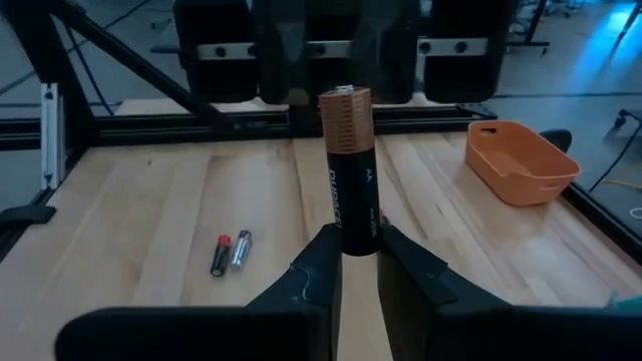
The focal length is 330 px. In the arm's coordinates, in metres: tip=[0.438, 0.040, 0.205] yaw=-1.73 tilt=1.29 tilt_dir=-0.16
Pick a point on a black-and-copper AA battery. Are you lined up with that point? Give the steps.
Black-and-copper AA battery: pixel (346, 170)
Spot straight below the gripper: (354, 237)
Error right in the image ≈ -0.005 m
Error up in the image ≈ -0.001 m
Image right, in the arm's axes = (cos(yaw), sin(yaw)) = (cos(-1.73), sin(-1.73)) = (-0.159, -0.987)
Image up, in the arm's axes = (-sin(yaw), cos(yaw)) = (0.987, -0.159)
Move = error right × image right + error up × image up = -0.005 × (-0.159, -0.987) + (-0.001) × (0.987, -0.159) = (0.000, 0.005) m
Goal = tip + move = (0.438, 0.040) + (0.000, 0.005) = (0.438, 0.045) m
Distance to move = √(0.000² + 0.005²) = 0.005 m
Lined up (within 0.02 m)? 0.005 < 0.02, so yes
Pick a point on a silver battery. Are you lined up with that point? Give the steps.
Silver battery: pixel (239, 249)
Spot straight below the gripper: (354, 237)
Error right in the image ≈ -0.100 m
Error up in the image ≈ 0.167 m (measured parallel to the ground, though from here the point appears below the landing spot)
Image right, in the arm's axes = (cos(yaw), sin(yaw)) = (cos(-1.73), sin(-1.73)) = (-0.159, -0.987)
Image up, in the arm's axes = (-sin(yaw), cos(yaw)) = (0.987, -0.159)
Move = error right × image right + error up × image up = -0.100 × (-0.159, -0.987) + 0.167 × (0.987, -0.159) = (0.181, 0.072) m
Goal = tip + move = (0.438, 0.040) + (0.181, 0.072) = (0.619, 0.112) m
Distance to move = √(0.181² + 0.072²) = 0.195 m
Lined up (within 0.02 m)? 0.195 ≥ 0.02, so no
